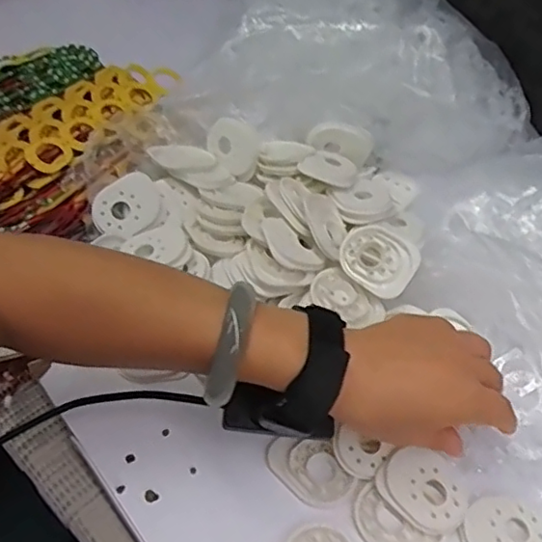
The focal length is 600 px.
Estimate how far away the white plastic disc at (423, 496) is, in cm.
38.6
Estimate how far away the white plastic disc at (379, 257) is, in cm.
46.1
